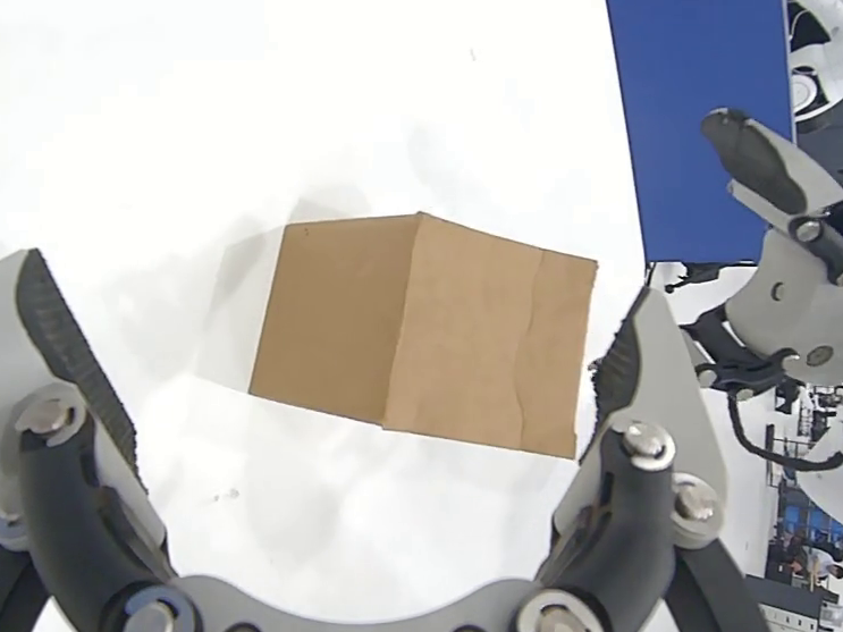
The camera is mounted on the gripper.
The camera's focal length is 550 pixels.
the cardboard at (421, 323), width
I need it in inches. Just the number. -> 3.1
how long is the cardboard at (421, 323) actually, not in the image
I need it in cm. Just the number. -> 14.0
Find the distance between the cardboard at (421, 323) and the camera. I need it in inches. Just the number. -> 7.9
